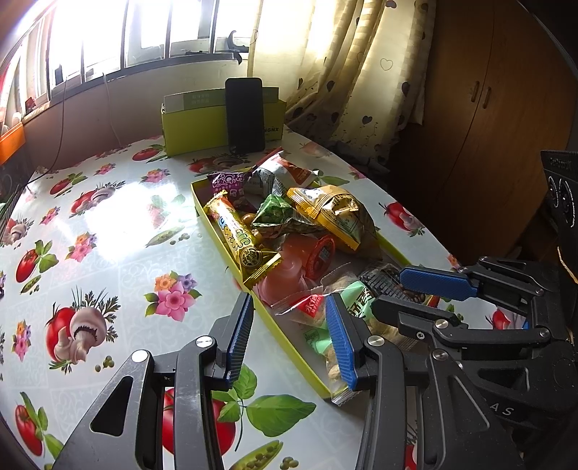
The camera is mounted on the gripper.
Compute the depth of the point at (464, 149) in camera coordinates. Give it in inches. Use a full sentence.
The point at (464, 149) is at a depth of 24.0 in.
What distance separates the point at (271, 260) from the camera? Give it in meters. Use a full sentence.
Looking through the camera, the point at (271, 260) is about 0.172 m away.
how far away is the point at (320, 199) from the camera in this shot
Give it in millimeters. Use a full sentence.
The depth of the point at (320, 199) is 212 mm.
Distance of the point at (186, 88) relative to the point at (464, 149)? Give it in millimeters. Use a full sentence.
The distance of the point at (464, 149) from the point at (186, 88) is about 1013 mm.
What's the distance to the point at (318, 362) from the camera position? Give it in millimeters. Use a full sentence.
In camera coordinates, the point at (318, 362) has a depth of 163 mm.
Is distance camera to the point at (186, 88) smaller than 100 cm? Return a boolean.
True
